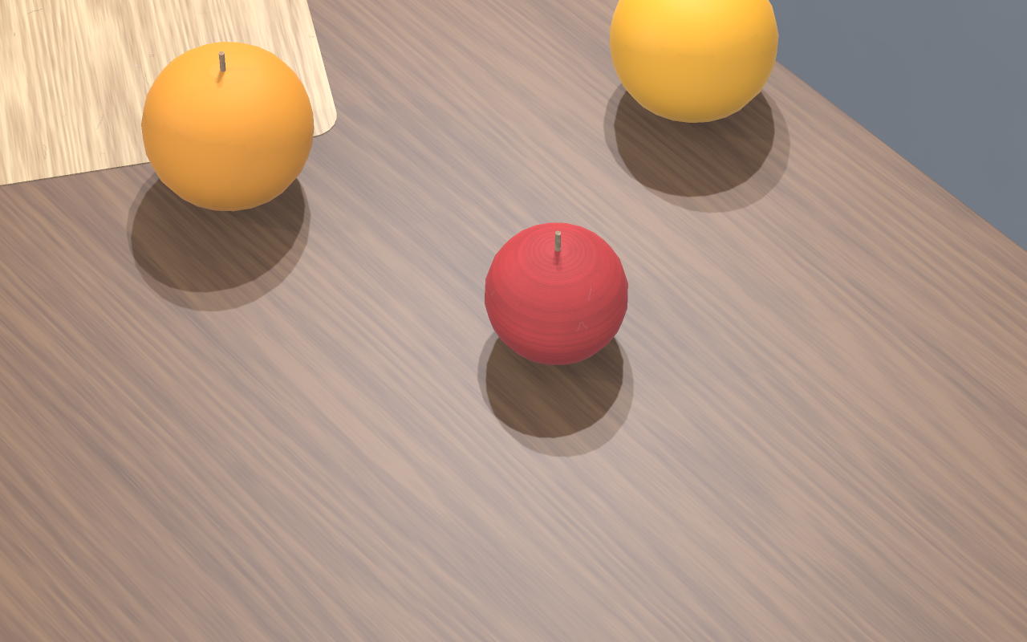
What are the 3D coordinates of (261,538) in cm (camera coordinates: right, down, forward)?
(-10.4, 9.0, 129.0)

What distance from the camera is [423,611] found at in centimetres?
126.7

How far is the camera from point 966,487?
1.311 m

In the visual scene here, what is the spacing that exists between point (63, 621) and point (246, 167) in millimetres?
224

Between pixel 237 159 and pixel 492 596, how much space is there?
0.232m

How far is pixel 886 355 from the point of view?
135.8cm

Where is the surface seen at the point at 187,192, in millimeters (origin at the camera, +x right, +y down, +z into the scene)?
(-144, -57, 1379)

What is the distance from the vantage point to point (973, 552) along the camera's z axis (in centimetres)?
128.8

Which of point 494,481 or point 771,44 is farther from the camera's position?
point 771,44

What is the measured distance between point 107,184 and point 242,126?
0.094 metres

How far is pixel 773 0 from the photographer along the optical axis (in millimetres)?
2029

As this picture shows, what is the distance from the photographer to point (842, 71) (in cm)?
200.9

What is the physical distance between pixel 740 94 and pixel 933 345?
5.86 inches

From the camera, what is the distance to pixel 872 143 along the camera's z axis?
144.2 centimetres

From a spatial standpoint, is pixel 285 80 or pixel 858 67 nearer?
pixel 285 80

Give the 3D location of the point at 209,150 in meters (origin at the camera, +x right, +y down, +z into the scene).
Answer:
(-0.132, -0.074, 1.360)

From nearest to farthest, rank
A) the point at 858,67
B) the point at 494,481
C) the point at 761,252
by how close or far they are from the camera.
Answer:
the point at 494,481 → the point at 761,252 → the point at 858,67

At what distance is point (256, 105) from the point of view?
1.362 meters

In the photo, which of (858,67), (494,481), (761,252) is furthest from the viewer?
(858,67)

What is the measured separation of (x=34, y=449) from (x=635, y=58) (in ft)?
1.060

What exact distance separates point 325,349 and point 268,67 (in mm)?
129

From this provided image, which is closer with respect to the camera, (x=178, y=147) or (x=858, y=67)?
(x=178, y=147)

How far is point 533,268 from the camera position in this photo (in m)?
1.316
